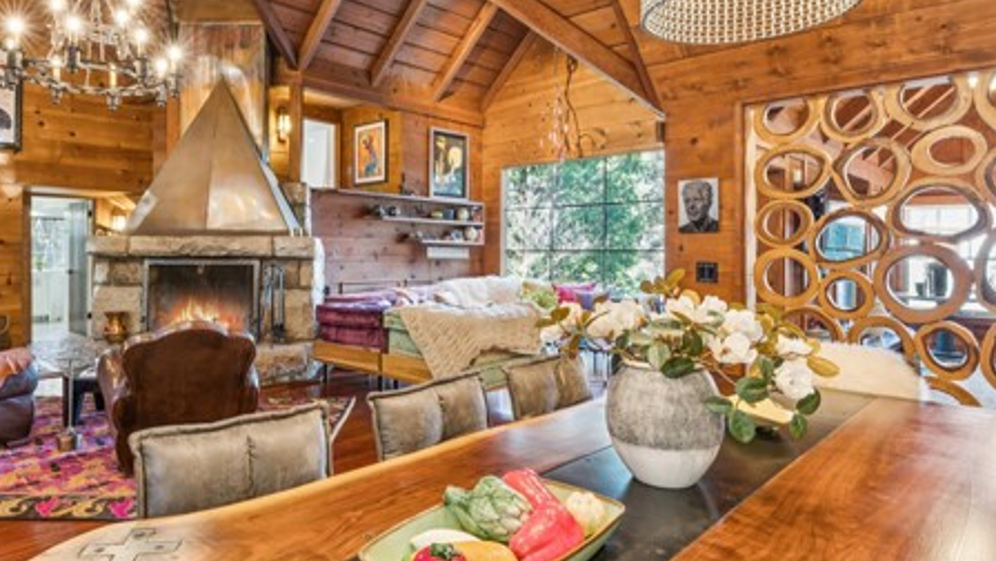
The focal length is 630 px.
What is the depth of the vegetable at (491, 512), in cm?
110.7
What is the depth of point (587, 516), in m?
1.081
